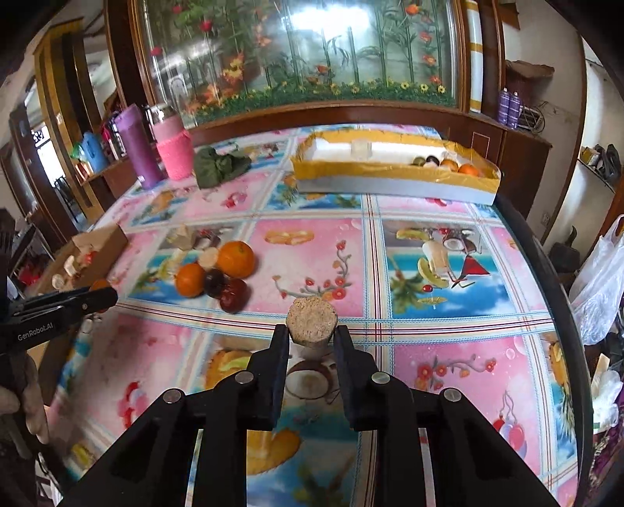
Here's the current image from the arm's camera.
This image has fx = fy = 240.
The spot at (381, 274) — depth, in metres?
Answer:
0.208 metres
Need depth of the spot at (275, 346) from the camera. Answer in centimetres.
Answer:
9.6 centimetres
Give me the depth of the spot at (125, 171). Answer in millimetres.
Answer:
1167 millimetres
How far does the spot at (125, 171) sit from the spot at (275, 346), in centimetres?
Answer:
177.0 centimetres
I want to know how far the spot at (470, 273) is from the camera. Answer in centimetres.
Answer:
19.2 centimetres
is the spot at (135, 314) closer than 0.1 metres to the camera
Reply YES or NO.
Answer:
NO
